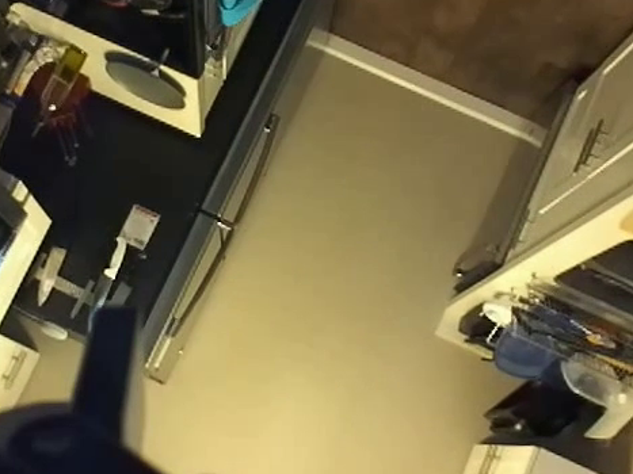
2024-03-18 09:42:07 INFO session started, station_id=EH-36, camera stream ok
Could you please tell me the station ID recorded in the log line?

The station ID in the log line is EH-36.

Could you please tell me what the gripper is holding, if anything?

The gripper does not appear to be holding anything.

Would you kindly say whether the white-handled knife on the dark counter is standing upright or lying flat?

The knife is lying flat on the counter.

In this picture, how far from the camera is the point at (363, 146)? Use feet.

15.0

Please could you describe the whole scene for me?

This is a kitchen seen from above at a tilted angle, with a plain beige floor in the middle and a brown floor area beyond it at the top. A dark counter with utensils and other kitchen items is on the left, while pale cabinets and a rack of dishes are on the right. A dark, blurry shape fills the lower-left corner close to the camera.

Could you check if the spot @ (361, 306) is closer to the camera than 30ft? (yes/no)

Yes.

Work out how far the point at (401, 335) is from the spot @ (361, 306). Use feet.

0.7

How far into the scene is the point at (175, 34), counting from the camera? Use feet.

8.3

